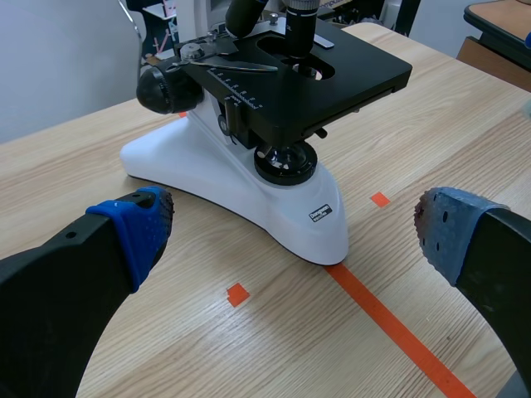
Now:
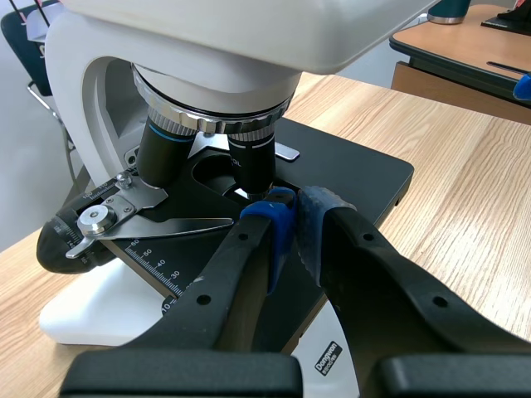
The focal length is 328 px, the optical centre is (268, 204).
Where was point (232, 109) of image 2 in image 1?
out of view
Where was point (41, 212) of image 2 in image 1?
hidden
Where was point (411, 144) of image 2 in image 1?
[448, 103]
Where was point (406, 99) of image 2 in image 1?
[458, 66]
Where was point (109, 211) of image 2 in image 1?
[200, 48]
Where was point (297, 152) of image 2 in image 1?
[332, 44]
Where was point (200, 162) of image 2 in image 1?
[264, 38]
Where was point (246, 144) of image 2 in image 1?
[297, 12]
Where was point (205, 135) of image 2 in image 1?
[270, 23]
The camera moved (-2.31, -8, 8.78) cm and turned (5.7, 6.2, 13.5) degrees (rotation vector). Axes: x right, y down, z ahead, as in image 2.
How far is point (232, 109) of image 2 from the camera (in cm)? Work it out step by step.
Same point in image 1: out of view, so can't triangulate
Estimated depth ≈ 11.6 cm
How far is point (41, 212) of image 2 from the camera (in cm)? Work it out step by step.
Same point in image 1: hidden, so can't triangulate
Estimated depth ≈ 126.5 cm
